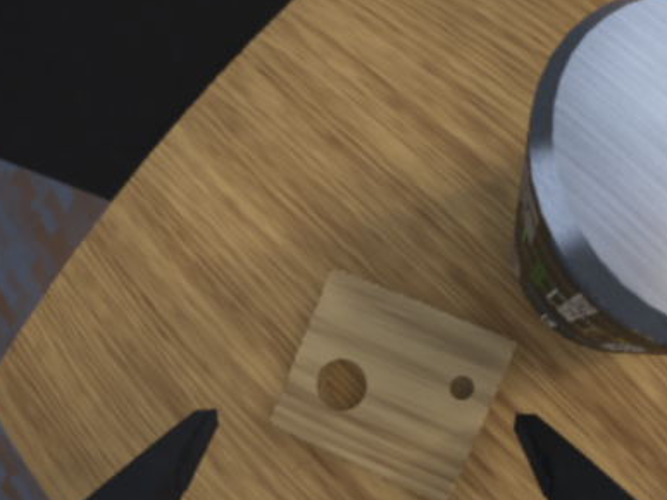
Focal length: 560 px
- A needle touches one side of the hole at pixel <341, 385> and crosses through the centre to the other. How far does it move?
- 1.8 centimeters
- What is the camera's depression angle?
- 71°
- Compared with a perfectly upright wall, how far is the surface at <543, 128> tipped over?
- 46°
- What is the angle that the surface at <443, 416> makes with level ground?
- 0°
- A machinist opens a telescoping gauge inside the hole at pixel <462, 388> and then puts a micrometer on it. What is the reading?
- 0.8 centimeters
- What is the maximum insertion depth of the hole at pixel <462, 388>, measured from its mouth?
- 0.8 centimeters
